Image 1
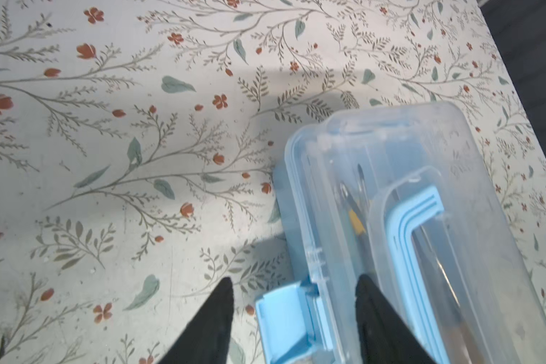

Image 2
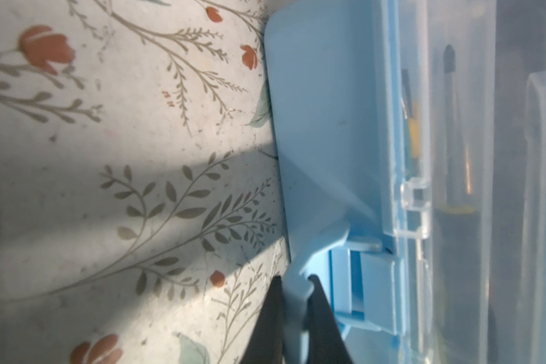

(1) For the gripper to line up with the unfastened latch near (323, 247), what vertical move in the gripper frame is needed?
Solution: 0.011 m up
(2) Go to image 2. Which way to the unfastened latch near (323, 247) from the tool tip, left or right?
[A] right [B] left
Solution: [A] right
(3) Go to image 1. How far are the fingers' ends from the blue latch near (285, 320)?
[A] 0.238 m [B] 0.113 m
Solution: [B] 0.113 m
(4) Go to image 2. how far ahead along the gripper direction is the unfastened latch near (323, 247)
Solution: 0.010 m
